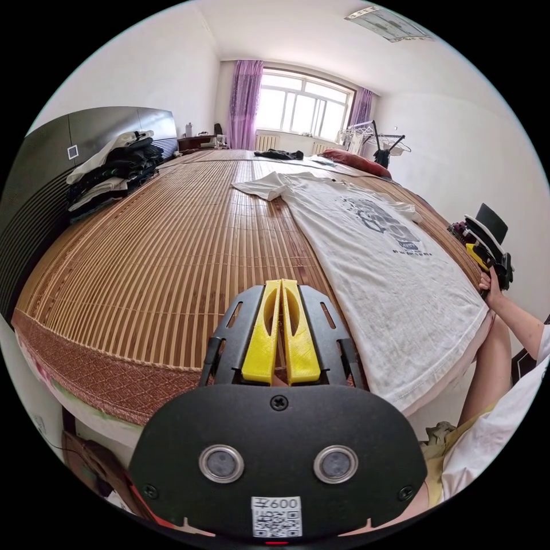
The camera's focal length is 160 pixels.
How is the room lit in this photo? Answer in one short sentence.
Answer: Bright daylight comes in through the window at the far end of the room.
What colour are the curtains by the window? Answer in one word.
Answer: Purple
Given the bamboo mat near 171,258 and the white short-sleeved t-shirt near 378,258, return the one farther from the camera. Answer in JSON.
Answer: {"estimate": "white short-sleeved t-shirt"}
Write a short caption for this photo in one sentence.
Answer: A gripper faces a printed T-shirt laid out on a bed in a bright bedroom.
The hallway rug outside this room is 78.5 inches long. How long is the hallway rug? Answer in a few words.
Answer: 78.5 inches
